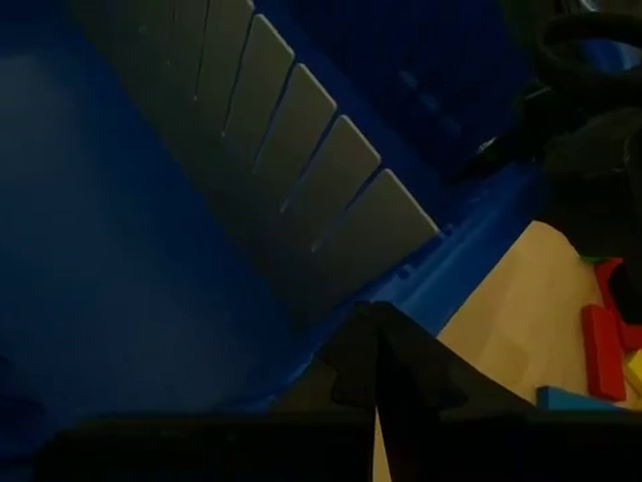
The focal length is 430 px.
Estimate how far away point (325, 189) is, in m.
0.225
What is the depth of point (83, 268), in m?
0.293
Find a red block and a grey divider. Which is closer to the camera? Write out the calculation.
Red block: pixel (601, 323), depth ≈ 43.3 cm
Grey divider: pixel (261, 89), depth ≈ 22.0 cm
Comparison: 22.0 < 43.3
Answer: grey divider
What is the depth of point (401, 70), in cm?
35.5
